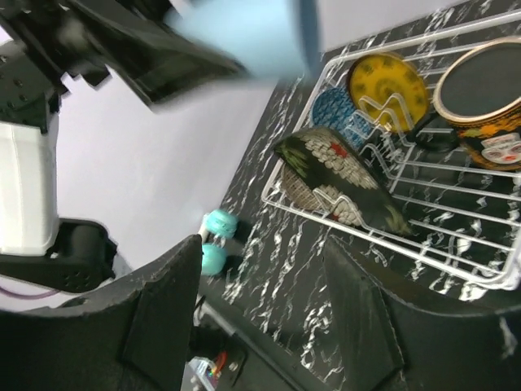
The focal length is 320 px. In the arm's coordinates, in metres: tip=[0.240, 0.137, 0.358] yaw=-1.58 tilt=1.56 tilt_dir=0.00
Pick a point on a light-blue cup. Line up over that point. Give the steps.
Light-blue cup: pixel (270, 36)
Going straight down, the gripper lands at: (502, 358)
Error right in the image: about 0.033 m, after correcting for the viewing angle (in raw pixels, the point is left of the landing spot)
Error up in the image: about 0.123 m
Image right, in the arm's axes = (cos(yaw), sin(yaw)) = (cos(-1.58), sin(-1.58)) = (-0.009, -1.000)
Image up, in the arm's axes = (-sin(yaw), cos(yaw)) = (1.000, -0.009)
Move = error right * image right + error up * image up = 0.033 * (-0.009, -1.000) + 0.123 * (1.000, -0.009) = (0.123, -0.034) m
Goal = tip + move = (0.240, 0.137) + (0.123, -0.034) = (0.363, 0.103) m
Length of the move = sqrt(0.123^2 + (-0.034)^2) = 0.128 m
Lined up before moving (within 0.02 m)? 0.128 >= 0.02, so no
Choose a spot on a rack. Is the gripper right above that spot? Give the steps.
Rack: pixel (440, 189)
Going straight down, the gripper lands at: (502, 358)
Error right in the image: about 0.017 m, after correcting for the viewing angle (in raw pixels, the point is left of the landing spot)
Error up in the image: about 0.221 m
Image right, in the arm's axes = (cos(yaw), sin(yaw)) = (cos(-1.58), sin(-1.58)) = (-0.009, -1.000)
Image up, in the arm's axes = (-sin(yaw), cos(yaw)) = (1.000, -0.009)
Move = error right * image right + error up * image up = 0.017 * (-0.009, -1.000) + 0.221 * (1.000, -0.009) = (0.221, -0.019) m
Goal = tip + move = (0.240, 0.137) + (0.221, -0.019) = (0.461, 0.118) m
Length of the move = sqrt(0.221^2 + (-0.019)^2) = 0.222 m
Lined up (within 0.02 m)? 0.222 >= 0.02, so no
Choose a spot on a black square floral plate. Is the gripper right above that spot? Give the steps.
Black square floral plate: pixel (317, 154)
Going straight down, the gripper lands at: (502, 358)
Error right in the image: about -0.085 m
Error up in the image: about 0.267 m
Image right, in the arm's axes = (cos(yaw), sin(yaw)) = (cos(-1.58), sin(-1.58)) = (-0.009, -1.000)
Image up, in the arm's axes = (-sin(yaw), cos(yaw)) = (1.000, -0.009)
Move = error right * image right + error up * image up = -0.085 * (-0.009, -1.000) + 0.267 * (1.000, -0.009) = (0.268, 0.083) m
Goal = tip + move = (0.240, 0.137) + (0.268, 0.083) = (0.508, 0.220) m
Length of the move = sqrt(0.268^2 + 0.083^2) = 0.281 m
Lined up (within 0.02 m)? 0.281 >= 0.02, so no
